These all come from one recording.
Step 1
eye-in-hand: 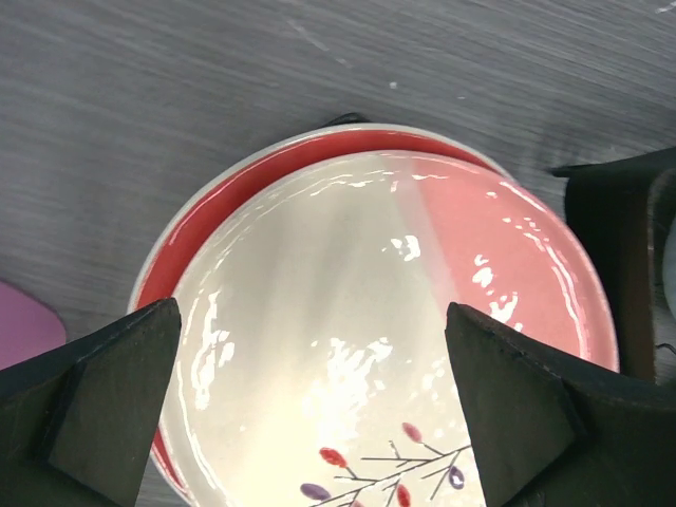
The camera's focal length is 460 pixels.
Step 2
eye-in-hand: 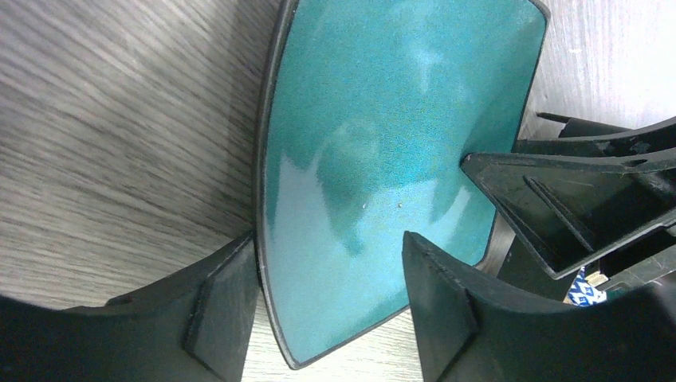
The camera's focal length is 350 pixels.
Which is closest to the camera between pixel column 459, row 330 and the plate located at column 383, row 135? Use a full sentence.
Of pixel column 459, row 330 and the plate located at column 383, row 135, the shallower in depth is pixel column 459, row 330.

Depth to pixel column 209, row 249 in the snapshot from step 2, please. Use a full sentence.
From the look of it, pixel column 209, row 249 in the snapshot from step 2 is 13.9 cm from the camera.

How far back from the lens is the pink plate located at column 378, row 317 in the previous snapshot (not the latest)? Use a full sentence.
The pink plate located at column 378, row 317 in the previous snapshot (not the latest) lies at roughly 20.5 cm from the camera.

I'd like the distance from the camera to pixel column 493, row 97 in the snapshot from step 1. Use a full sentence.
The distance from the camera to pixel column 493, row 97 in the snapshot from step 1 comes out to 24.1 cm.

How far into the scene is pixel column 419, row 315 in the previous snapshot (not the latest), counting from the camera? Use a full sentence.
The photo places pixel column 419, row 315 in the previous snapshot (not the latest) at a depth of 20.7 cm.

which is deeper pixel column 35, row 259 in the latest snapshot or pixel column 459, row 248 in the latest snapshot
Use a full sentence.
Checking pixel column 35, row 259 in the latest snapshot against pixel column 459, row 248 in the latest snapshot, the farther from the camera turns out to be pixel column 459, row 248 in the latest snapshot.

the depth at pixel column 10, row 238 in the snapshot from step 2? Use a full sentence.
From where the picture was taken, pixel column 10, row 238 in the snapshot from step 2 is about 9.8 cm away.

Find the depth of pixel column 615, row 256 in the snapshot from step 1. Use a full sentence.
The scene depth at pixel column 615, row 256 in the snapshot from step 1 is 20.4 cm.

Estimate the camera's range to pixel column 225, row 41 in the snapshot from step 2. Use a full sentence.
The depth of pixel column 225, row 41 in the snapshot from step 2 is 11.3 cm.

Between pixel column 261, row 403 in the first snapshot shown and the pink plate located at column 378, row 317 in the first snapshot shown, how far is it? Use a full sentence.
The Euclidean distance from the pink plate located at column 378, row 317 in the first snapshot shown to pixel column 261, row 403 in the first snapshot shown measures 6.5 cm.

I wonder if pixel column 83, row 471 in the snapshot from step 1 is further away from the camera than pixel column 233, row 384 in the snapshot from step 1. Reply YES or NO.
NO.

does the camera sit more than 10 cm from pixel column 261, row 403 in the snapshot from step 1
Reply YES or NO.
YES.

